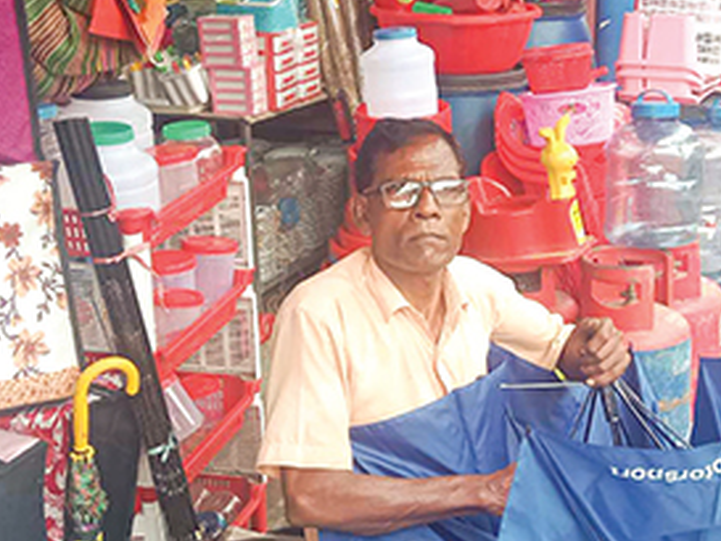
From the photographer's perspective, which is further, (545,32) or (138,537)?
(545,32)

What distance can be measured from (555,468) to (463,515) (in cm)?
33

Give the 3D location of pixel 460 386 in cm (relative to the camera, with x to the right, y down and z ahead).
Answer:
(21, 24, 241)

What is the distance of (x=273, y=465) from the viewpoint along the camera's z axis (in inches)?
85.7

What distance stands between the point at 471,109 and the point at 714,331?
1.28 meters

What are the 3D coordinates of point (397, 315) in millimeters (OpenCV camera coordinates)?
(78, 93, 2378)

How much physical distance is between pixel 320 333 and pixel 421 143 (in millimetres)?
432

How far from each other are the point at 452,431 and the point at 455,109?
2.30 meters

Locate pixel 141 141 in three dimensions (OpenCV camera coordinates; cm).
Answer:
(-57, -34, 313)

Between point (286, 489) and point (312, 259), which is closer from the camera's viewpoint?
point (286, 489)

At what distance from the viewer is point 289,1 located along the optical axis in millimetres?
4372

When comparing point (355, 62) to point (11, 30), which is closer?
point (11, 30)

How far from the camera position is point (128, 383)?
8.67ft

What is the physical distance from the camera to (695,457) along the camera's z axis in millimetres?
1952

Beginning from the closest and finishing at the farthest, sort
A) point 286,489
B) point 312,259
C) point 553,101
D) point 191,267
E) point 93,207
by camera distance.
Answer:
point 286,489, point 93,207, point 191,267, point 553,101, point 312,259

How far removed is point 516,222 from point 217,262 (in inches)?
43.1

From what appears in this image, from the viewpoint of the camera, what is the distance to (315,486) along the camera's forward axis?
2.19 m

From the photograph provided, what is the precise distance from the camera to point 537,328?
8.51 ft

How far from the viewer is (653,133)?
4695mm

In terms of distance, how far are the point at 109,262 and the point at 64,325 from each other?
0.21 m

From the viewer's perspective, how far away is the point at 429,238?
2.31 metres

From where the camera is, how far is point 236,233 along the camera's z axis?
11.9 ft

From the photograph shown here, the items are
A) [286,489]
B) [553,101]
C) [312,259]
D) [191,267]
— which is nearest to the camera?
[286,489]
